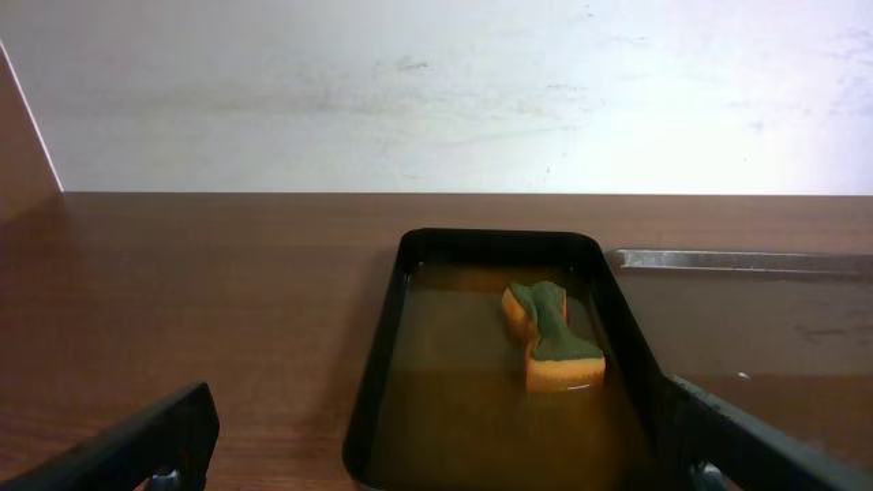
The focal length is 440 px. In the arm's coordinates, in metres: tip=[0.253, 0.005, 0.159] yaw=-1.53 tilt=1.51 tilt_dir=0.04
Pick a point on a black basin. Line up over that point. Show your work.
Black basin: pixel (375, 396)
Going straight down, the gripper lands: below the image
Error right in the image ≈ -0.040 m
Error up in the image ≈ 0.145 m
Image right, in the arm's axes = (cos(yaw), sin(yaw)) = (cos(-1.53), sin(-1.53)) = (0.041, -0.999)
Image up, in the arm's axes = (-sin(yaw), cos(yaw)) = (0.999, 0.041)
Move = error right × image right + error up × image up = -0.040 × (0.041, -0.999) + 0.145 × (0.999, 0.041) = (0.143, 0.046) m
Target = tip + move = (0.253, 0.005) + (0.143, 0.046) = (0.396, 0.051) m
Distance to move = √(0.143² + 0.046²) = 0.150 m
Lined up before the move (within 0.02 m)? 0.150 ≥ 0.02, so no
